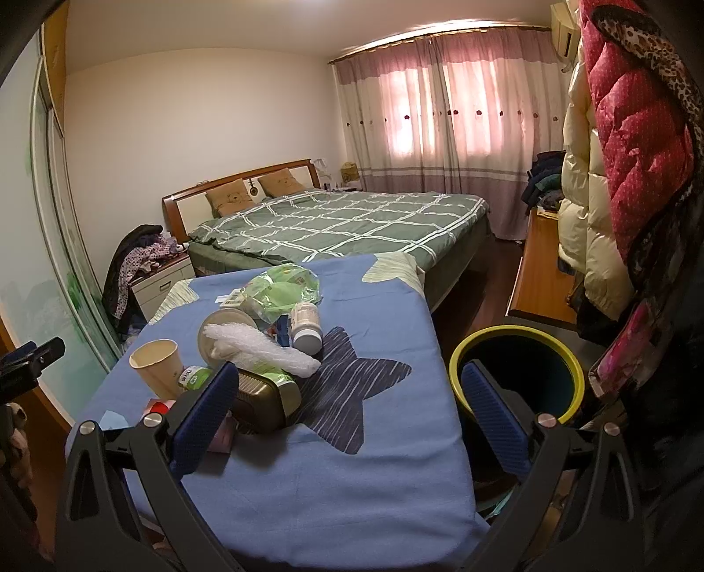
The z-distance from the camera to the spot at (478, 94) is 216 centimeters.
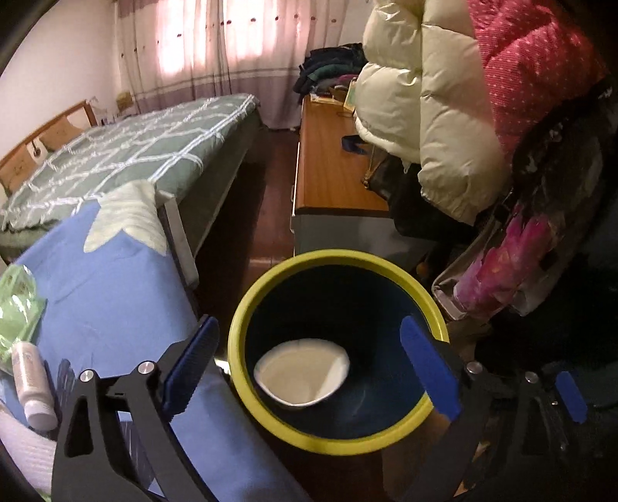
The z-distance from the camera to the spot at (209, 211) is 103 centimeters.
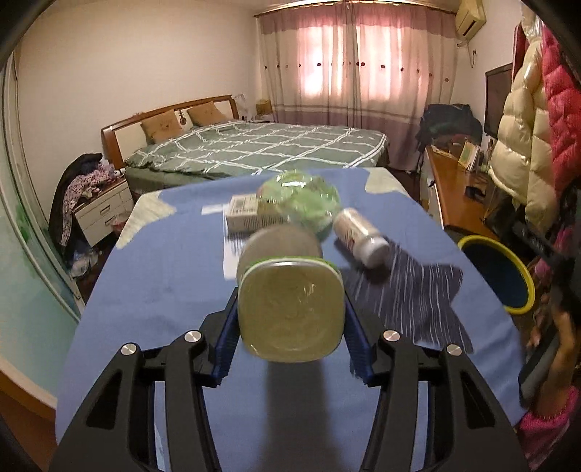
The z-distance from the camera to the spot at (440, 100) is 202 centimeters.
